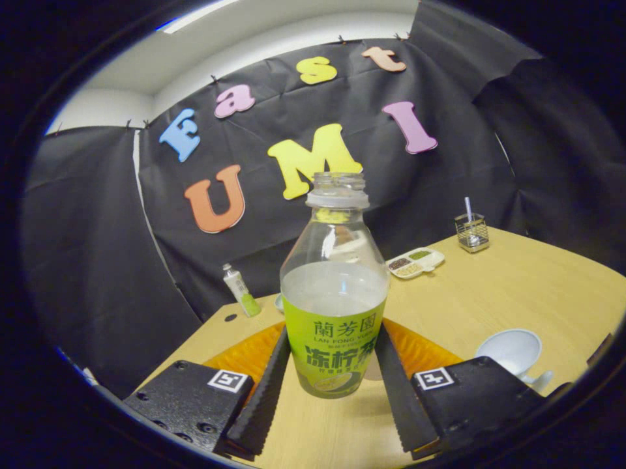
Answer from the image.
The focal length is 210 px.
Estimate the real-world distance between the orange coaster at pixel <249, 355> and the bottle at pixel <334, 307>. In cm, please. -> 5.9
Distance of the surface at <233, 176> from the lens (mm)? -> 827
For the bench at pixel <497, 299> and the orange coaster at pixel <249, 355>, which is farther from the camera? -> bench
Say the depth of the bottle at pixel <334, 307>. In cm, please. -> 9.2
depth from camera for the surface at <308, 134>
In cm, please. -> 77.1
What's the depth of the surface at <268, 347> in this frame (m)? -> 0.104
